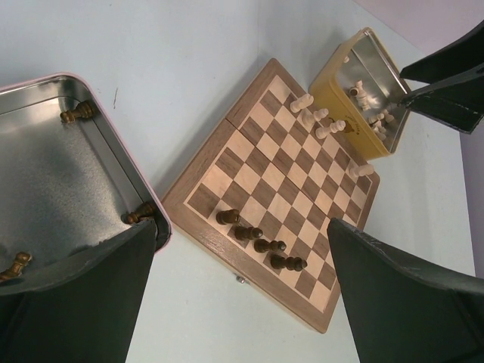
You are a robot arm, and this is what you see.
### For someone being photographed and looking back at this camera, is the pale pawn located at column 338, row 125 on their left or right?
1: right 2: left
2

### After giving the photo a quarter turn to the right, is the gripper below or above the pale pawn?
1: below 2: above
2

